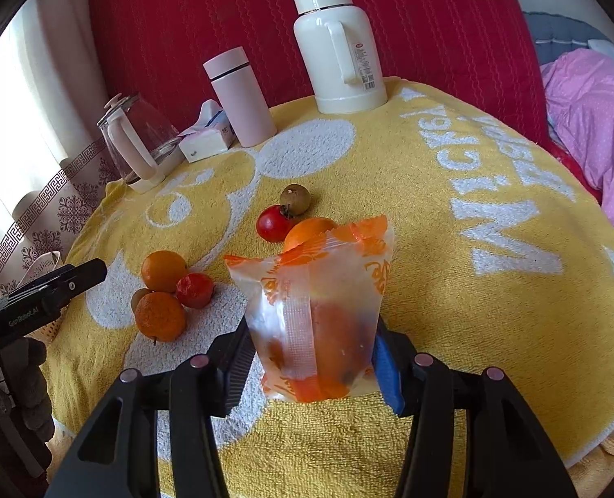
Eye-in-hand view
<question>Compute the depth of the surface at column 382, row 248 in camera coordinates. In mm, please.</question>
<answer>101 mm</answer>
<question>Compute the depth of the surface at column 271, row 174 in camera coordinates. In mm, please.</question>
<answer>274 mm</answer>
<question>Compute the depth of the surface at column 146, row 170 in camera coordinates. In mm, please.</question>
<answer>354 mm</answer>
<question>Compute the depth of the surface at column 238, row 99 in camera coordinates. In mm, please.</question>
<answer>311 mm</answer>
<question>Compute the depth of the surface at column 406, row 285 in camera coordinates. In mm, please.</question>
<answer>141 mm</answer>
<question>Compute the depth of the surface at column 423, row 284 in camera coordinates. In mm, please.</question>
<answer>137 mm</answer>
